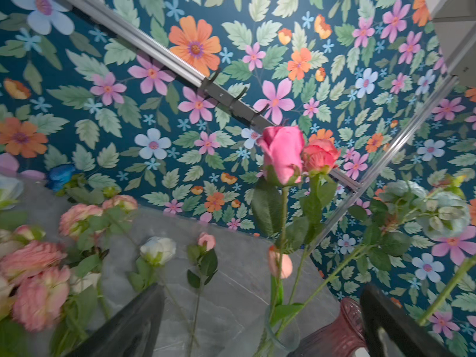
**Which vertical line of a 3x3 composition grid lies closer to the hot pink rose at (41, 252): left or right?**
left

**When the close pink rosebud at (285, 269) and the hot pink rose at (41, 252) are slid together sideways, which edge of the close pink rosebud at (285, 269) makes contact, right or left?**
left

